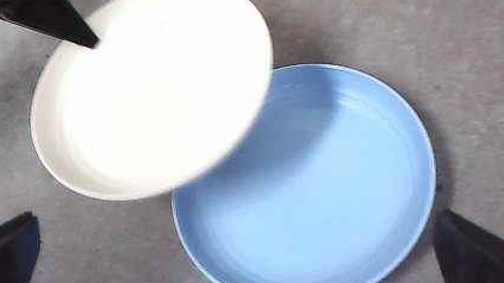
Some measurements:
(1) find the forward offset of the white plate near (148, 90) from the fingertips along the tool axis
Reply in plain English.
Solution: Along the tool axis, the white plate near (148, 90) sits beyond the tool tip by 310 millimeters.
(2) Which way, and how far, should the hand shift sideways to be centered on the white plate near (148, 90)? Reply in plain English.
Solution: For the fingers to line up with the white plate near (148, 90), the hand should shift 72 millimeters to the left.
(3) Please say distance from gripper finger tip until the blue plate near (322, 197). Reply in plain English.
Solution: The blue plate near (322, 197) is located 294 millimeters from the end effector's fingertips.
